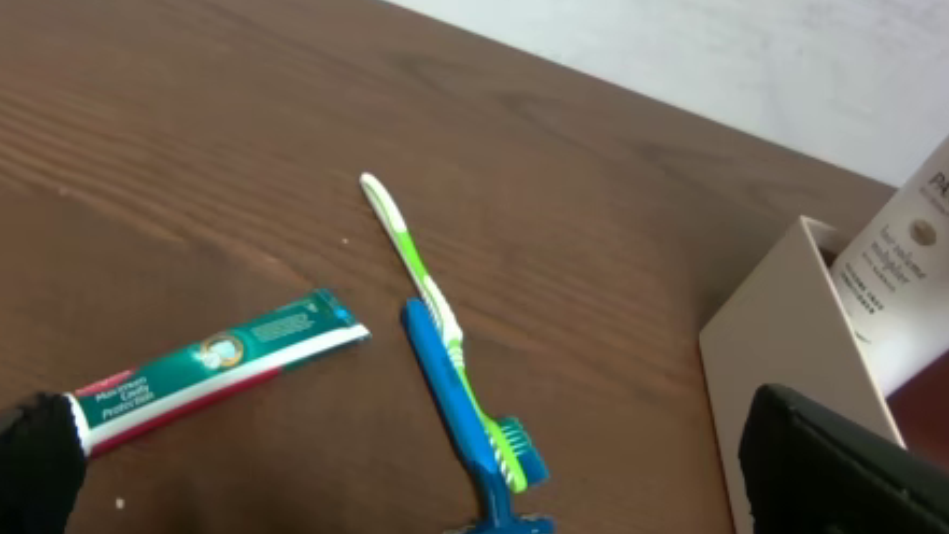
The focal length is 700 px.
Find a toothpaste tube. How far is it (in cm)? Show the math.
Location: (147, 395)
Edge pixels: (204, 340), (228, 395)
Size in pixels = sqrt((228 - 204)**2 + (395 - 340)**2) = 60 px
Actual size ~ 2.2 cm
Depth = focal length * actual size / size in pixels = 700 * 2.2 / 60 = 25.7 cm
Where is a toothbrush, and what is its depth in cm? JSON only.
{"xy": [515, 455], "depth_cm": 27.2}
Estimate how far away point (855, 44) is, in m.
0.562
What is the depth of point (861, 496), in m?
0.071
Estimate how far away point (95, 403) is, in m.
0.227
